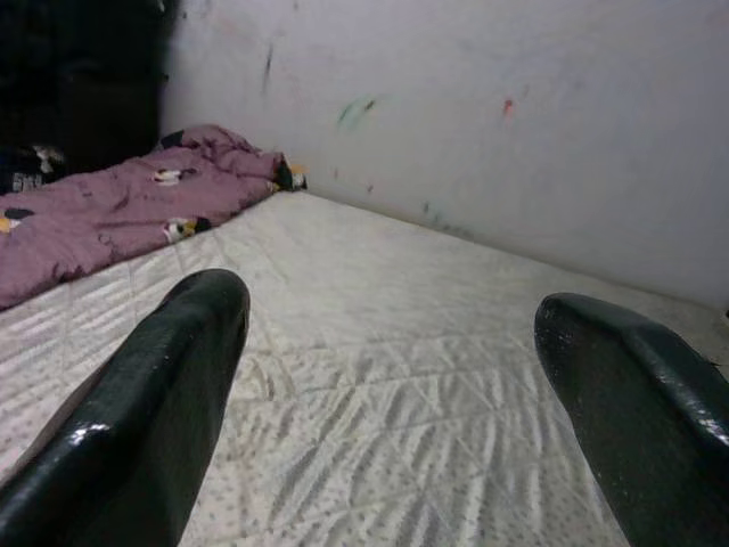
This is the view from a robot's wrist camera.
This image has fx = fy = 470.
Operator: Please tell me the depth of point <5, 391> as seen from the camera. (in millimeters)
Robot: about 571 mm
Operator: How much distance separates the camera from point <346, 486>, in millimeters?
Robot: about 534 mm
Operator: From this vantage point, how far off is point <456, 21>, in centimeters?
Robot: about 119.9 cm
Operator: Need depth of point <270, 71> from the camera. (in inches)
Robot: about 55.7 in
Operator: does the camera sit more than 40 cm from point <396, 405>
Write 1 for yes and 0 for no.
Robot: 1
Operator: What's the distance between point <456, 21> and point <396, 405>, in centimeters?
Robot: about 101.6 cm
